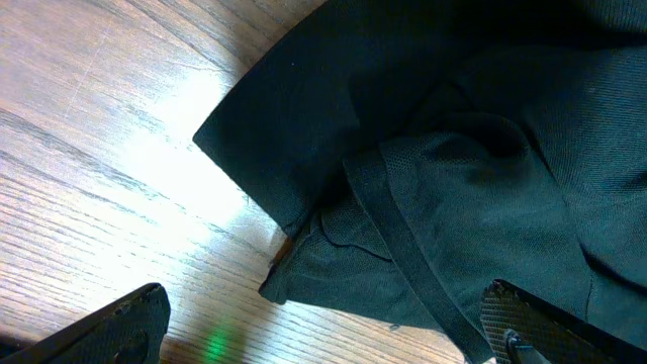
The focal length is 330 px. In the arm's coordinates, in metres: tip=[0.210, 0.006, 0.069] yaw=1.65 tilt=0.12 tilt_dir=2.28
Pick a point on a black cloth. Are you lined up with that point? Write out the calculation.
Black cloth: at (428, 132)
Where the gripper would land: (308, 186)
Offset right in the picture ≈ 0.061 m
Offset up in the picture ≈ 0.029 m
Picture right, in the arm's axes = (cos(yaw), sin(yaw)) = (cos(1.65), sin(1.65)) = (-0.079, 0.997)
Picture up, in the arm's axes = (-sin(yaw), cos(yaw)) = (-0.997, -0.079)
Move = offset right · picture right + offset up · picture up = 0.061 · (-0.079, 0.997) + 0.029 · (-0.997, -0.079) = (-0.034, 0.059) m
Target = tip + move = (0.210, 0.006) + (-0.034, 0.059) = (0.176, 0.065) m
Length of the move = √((-0.034)² + 0.059²) = 0.068 m
Lined up (within 0.02 m)? 0.068 ≥ 0.02, so no
